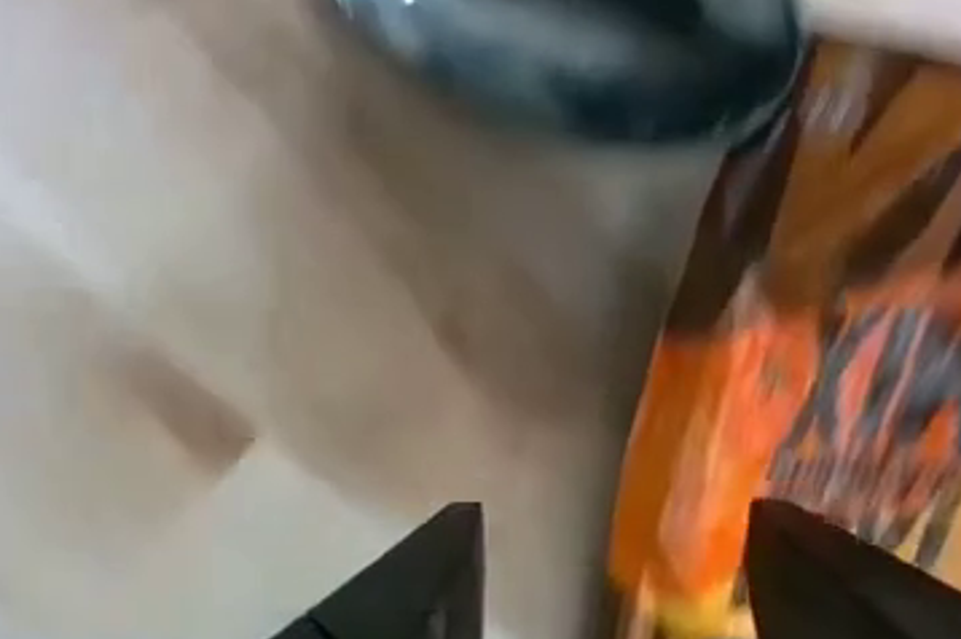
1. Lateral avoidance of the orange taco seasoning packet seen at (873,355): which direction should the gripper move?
left
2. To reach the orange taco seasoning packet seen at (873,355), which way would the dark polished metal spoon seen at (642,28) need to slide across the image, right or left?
right
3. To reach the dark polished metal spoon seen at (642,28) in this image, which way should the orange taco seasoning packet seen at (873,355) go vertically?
up
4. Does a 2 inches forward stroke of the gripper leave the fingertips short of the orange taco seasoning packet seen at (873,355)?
no
